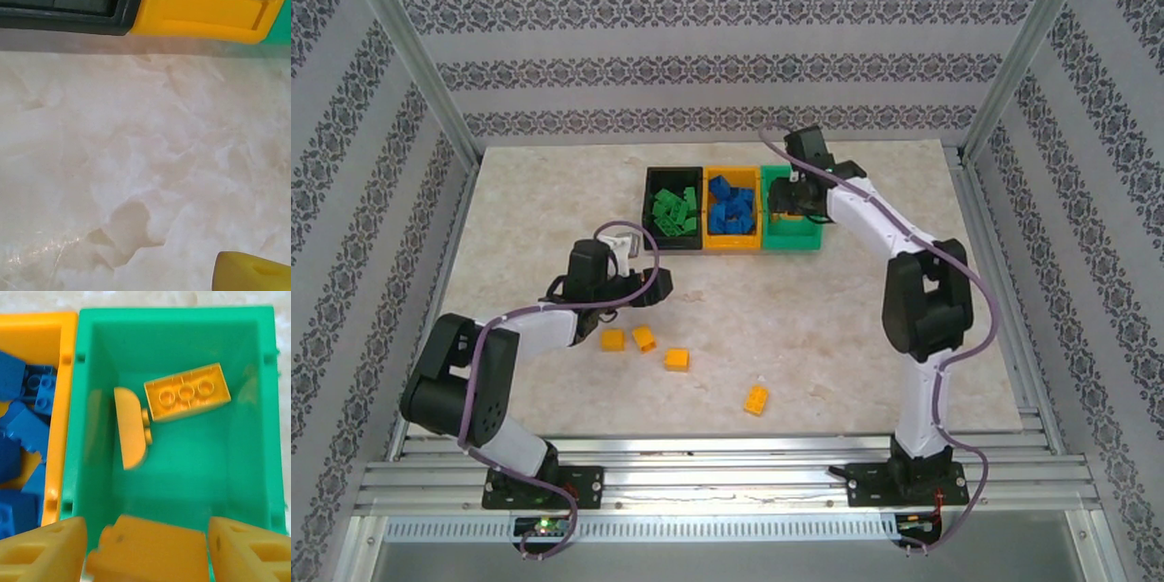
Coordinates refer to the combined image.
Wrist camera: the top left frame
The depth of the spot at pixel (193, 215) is 0.220 metres.
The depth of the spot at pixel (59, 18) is 0.160 metres.
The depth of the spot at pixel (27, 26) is 0.156 metres.
